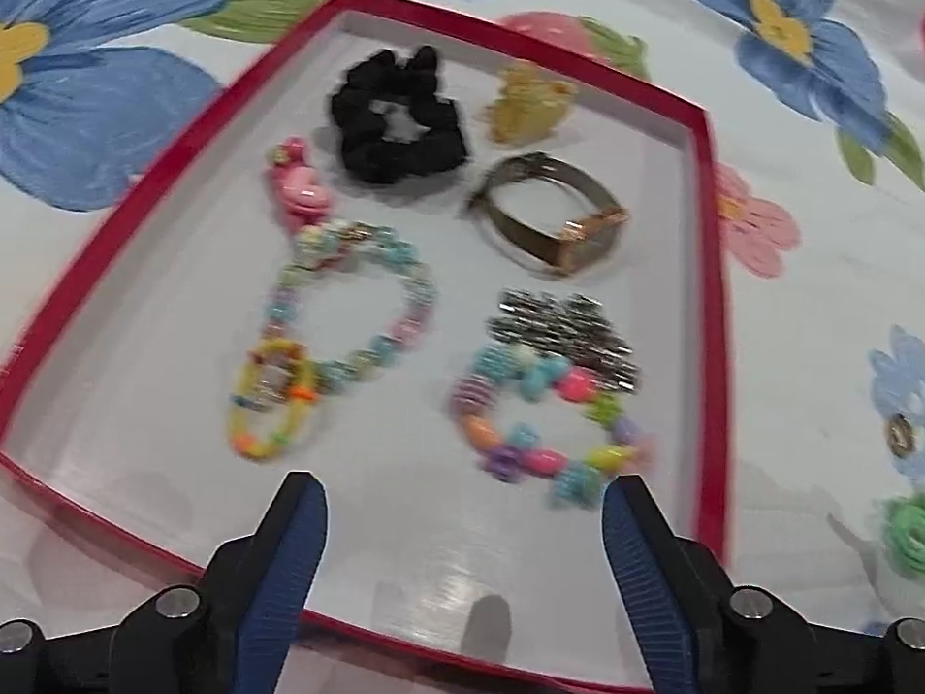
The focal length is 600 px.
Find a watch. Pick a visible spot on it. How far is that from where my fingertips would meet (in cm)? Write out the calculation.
Where the fingertips would meet: pixel (462, 491), depth ≈ 13.1 cm
Watch: pixel (586, 237), depth ≈ 22.4 cm
Forward = object depth − fingertip depth = 22.4 − 13.1 = 9.3 cm
Right of the fingertips ≈ 4.7 cm
Down from the fingertips ≈ -7.2 cm
Total distance = √(forward² + right² + down²) = √(9.3² + 4.7² + (-7.2)²) = 12.7 cm
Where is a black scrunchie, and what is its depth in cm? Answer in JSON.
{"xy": [375, 158], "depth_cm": 23.1}
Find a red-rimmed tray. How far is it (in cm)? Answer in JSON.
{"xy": [106, 408], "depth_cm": 15.9}
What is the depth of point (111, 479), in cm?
14.9
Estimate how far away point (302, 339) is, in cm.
19.0
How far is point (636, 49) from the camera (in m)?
0.341
